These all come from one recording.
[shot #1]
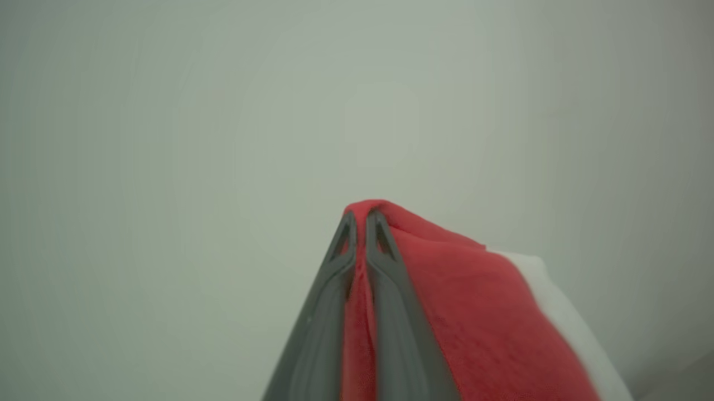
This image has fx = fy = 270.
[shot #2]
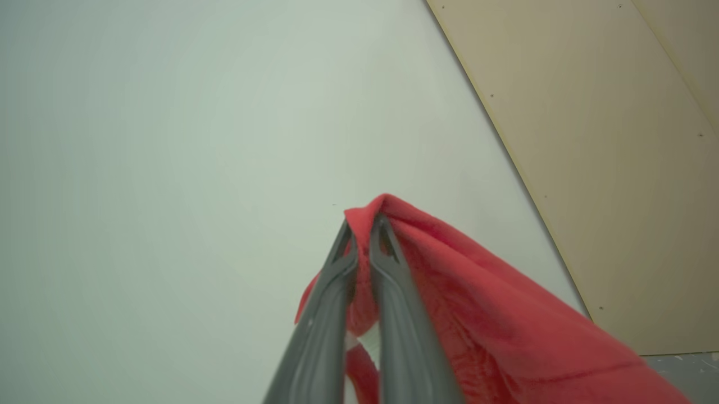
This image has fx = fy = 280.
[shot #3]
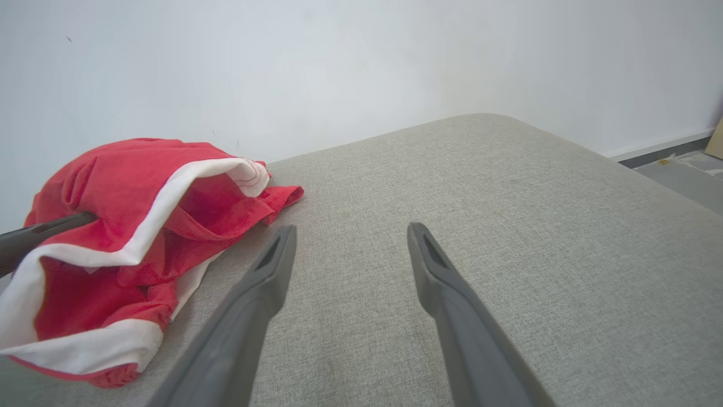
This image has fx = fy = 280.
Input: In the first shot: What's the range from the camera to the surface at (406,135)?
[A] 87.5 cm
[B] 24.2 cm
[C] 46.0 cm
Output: C
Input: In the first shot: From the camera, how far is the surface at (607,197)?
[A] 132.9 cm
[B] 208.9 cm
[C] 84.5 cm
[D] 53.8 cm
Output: D
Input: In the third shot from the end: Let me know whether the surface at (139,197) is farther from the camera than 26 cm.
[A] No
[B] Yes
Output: B
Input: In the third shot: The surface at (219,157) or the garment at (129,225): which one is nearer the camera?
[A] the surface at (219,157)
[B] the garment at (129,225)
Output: B
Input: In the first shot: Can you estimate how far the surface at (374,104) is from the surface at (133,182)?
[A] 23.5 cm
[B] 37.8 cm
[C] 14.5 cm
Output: B
